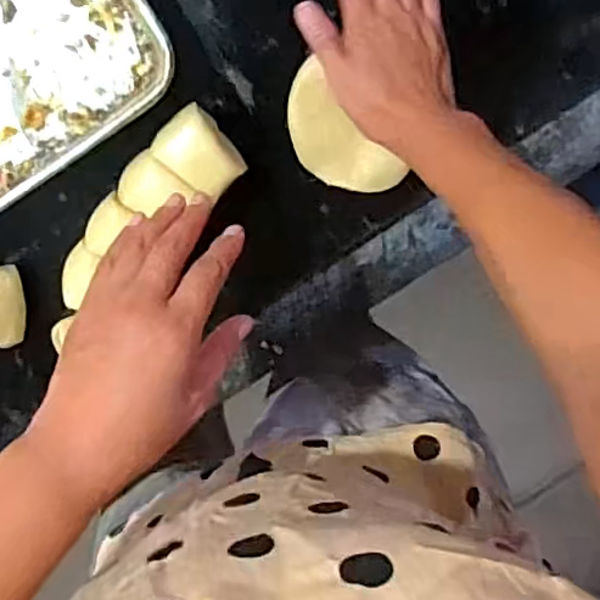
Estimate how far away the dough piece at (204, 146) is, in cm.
50.9
